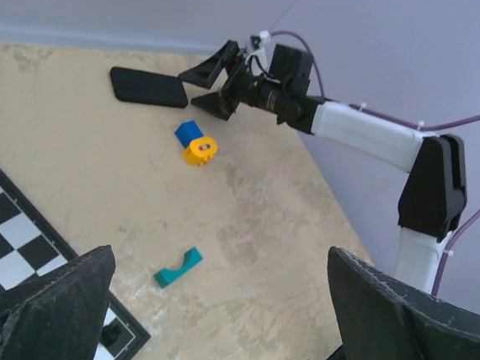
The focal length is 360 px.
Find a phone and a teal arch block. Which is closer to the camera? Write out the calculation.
Phone: pixel (143, 87), depth ≈ 68.8 cm
Teal arch block: pixel (166, 277), depth ≈ 52.2 cm
Depths: 52.2 < 68.8
Closer: teal arch block
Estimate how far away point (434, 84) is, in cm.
72.9
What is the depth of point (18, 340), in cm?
8.3
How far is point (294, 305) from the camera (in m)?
0.666
